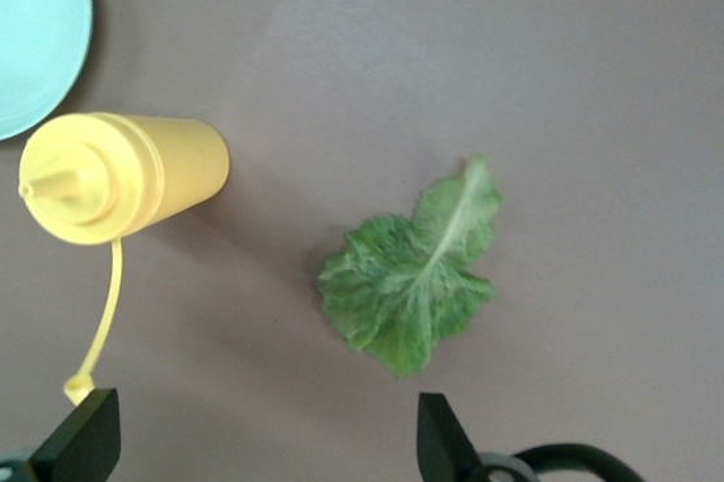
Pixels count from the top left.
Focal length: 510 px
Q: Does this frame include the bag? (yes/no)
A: no
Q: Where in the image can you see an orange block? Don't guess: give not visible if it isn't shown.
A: not visible
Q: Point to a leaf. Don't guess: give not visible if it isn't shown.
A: (415,277)
